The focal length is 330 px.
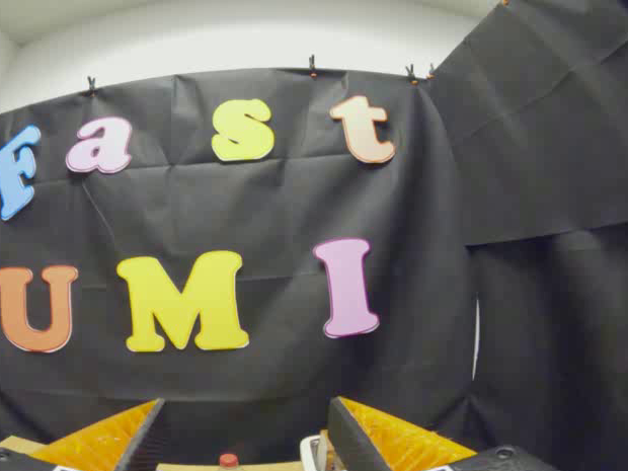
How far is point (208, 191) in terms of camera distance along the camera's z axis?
0.934m

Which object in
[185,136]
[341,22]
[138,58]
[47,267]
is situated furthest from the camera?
[341,22]

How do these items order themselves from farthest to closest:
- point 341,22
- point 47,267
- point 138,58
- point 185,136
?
point 341,22 > point 138,58 > point 185,136 > point 47,267

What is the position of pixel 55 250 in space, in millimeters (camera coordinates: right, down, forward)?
(-792, 40, 778)

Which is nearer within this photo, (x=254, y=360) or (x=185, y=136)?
(x=254, y=360)

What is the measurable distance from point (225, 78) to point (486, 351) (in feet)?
4.587

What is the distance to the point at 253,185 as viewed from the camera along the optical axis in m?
0.970

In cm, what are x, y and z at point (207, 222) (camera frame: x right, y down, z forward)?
(-30.6, -4.6, 90.8)

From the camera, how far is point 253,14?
127.9cm

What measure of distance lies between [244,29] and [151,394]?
1722 millimetres

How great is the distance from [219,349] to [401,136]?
978 mm

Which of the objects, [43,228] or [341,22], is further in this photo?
[341,22]

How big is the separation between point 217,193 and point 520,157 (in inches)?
35.49

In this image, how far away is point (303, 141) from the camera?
1046 millimetres

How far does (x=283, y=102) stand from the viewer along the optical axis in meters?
1.084

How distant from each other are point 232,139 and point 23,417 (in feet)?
4.264

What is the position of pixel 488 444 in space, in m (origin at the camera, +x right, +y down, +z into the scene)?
(0.595, 0.701, 0.687)

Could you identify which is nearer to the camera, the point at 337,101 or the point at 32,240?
the point at 32,240

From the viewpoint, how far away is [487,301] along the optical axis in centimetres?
88.4

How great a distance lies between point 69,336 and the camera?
709 mm

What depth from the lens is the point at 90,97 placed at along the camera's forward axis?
96.7 cm

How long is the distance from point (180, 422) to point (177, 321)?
1.139ft

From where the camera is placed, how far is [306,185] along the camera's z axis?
3.277 feet
